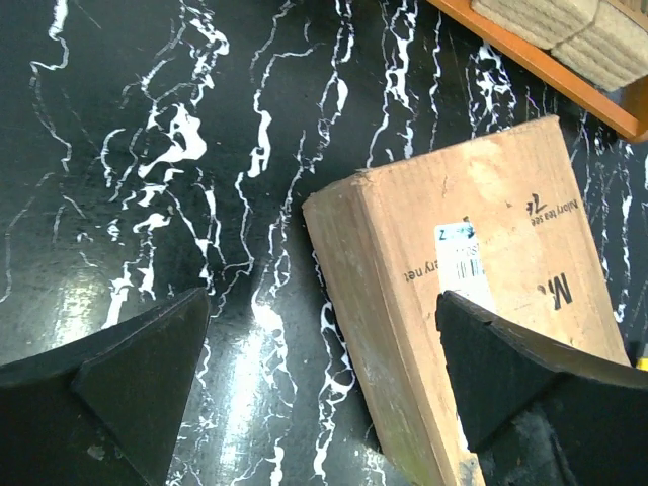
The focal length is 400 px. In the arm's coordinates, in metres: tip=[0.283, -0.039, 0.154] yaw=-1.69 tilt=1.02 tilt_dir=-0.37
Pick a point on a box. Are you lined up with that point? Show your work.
Box: at (486, 233)
Where the gripper would land if lowered straight down: (246, 292)
Offset right in the picture ≈ 0.123 m
Offset up in the picture ≈ 0.038 m
Picture right, in the arm's axes = (cos(yaw), sin(yaw)) = (cos(-1.69), sin(-1.69)) = (-0.119, -0.993)
Picture up, in the arm's axes = (-sin(yaw), cos(yaw)) = (0.993, -0.119)
Move = offset right × picture right + offset up × picture up = 0.123 × (-0.119, -0.993) + 0.038 × (0.993, -0.119) = (0.023, -0.127) m
New position = tip + move = (0.283, -0.039) + (0.023, -0.127) = (0.306, -0.166) m
Length of the move = √(0.023² + (-0.127)²) = 0.129 m
Lined up (within 0.02 m)? 0.129 ≥ 0.02, so no
